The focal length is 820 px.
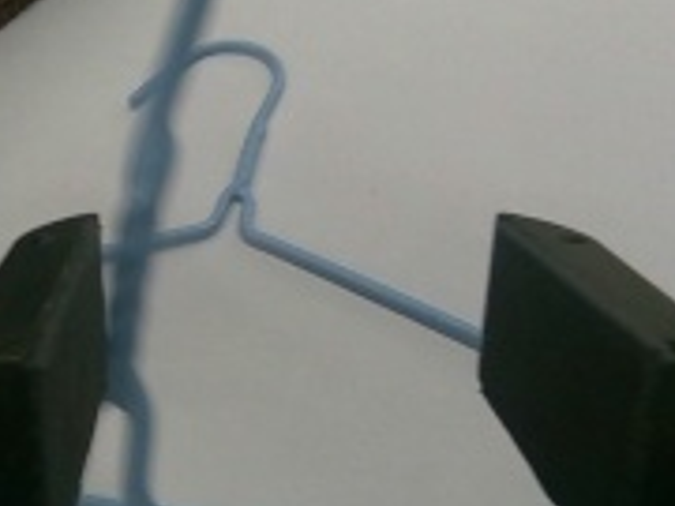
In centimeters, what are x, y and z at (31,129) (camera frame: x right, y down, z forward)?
(-12.2, -4.9, 31.0)

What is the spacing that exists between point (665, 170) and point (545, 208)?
0.042 metres

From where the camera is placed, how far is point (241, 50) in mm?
331

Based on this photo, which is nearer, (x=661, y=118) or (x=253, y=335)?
(x=253, y=335)

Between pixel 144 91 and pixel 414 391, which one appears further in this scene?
pixel 144 91

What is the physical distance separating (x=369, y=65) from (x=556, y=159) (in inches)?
3.20

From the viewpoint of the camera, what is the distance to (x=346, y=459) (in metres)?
0.225

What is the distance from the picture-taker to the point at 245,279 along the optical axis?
0.263m

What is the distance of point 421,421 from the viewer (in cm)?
23.1

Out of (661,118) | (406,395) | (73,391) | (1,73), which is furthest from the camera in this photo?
(1,73)

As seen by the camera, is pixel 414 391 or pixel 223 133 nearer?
pixel 414 391

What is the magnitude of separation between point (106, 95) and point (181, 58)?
3.4 cm

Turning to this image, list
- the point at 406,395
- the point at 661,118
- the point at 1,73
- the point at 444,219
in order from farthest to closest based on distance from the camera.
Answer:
the point at 1,73 > the point at 661,118 > the point at 444,219 > the point at 406,395

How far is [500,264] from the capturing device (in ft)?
0.334

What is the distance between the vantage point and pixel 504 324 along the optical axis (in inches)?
3.98

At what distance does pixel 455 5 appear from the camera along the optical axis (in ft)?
1.127

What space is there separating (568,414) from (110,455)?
0.169m

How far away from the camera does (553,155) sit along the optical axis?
290mm

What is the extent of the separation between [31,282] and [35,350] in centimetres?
1.4

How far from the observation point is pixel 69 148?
0.995 ft

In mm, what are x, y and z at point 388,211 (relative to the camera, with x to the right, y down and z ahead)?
(16, -14, 277)

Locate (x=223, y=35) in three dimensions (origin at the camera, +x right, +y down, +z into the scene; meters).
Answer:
(-0.049, -0.092, 0.340)

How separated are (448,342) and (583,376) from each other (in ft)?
0.529
